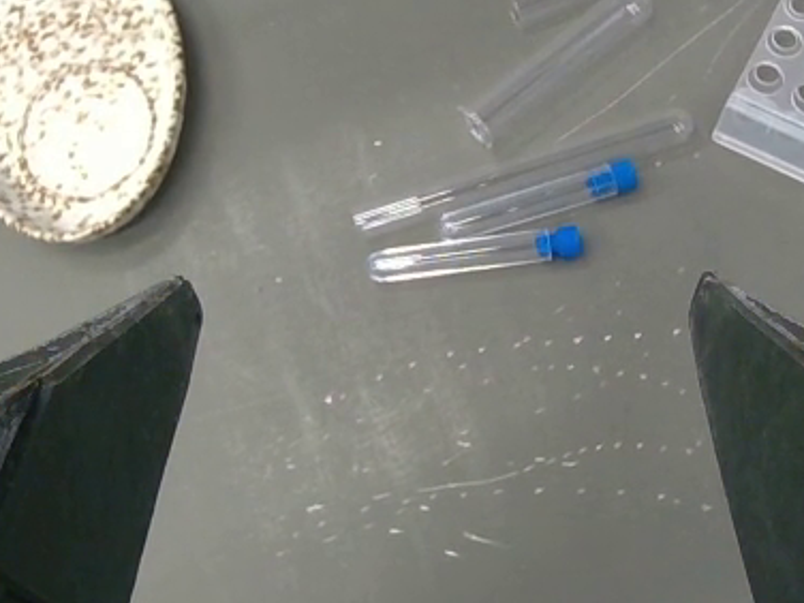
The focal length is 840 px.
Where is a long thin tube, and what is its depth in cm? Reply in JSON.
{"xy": [661, 131], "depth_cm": 36.1}
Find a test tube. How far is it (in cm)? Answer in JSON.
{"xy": [608, 24], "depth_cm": 38.0}
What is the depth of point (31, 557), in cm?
9.2
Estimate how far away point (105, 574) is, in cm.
11.1
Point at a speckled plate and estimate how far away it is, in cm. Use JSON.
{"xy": [67, 45], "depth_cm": 39.8}
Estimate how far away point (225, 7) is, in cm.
40.3
